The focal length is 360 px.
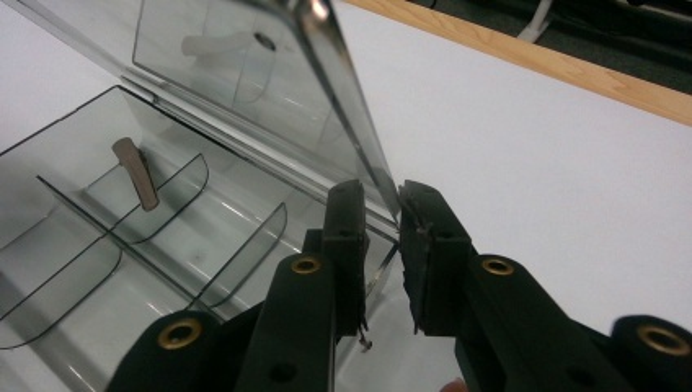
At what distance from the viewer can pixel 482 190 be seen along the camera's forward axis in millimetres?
217

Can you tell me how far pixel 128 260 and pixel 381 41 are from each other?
0.836 ft

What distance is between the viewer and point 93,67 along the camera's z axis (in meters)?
0.282

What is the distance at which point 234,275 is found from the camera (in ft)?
0.554

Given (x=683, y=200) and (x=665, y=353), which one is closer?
(x=665, y=353)

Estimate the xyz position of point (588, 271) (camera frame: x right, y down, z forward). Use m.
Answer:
(0.129, 0.041, 0.187)

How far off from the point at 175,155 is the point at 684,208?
0.315m

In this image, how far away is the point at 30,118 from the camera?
0.811 ft

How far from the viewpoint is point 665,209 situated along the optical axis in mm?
212

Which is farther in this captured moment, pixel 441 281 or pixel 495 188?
pixel 495 188

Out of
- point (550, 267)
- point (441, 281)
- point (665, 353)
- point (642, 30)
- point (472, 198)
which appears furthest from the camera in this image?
point (642, 30)

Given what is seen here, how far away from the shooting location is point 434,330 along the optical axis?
0.264 feet

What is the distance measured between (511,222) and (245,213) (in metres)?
0.153

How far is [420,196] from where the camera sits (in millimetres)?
95

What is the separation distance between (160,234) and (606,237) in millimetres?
249

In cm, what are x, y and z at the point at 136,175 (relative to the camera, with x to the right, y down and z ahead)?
(-11.4, -1.1, 19.2)

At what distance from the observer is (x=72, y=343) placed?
6.29 inches
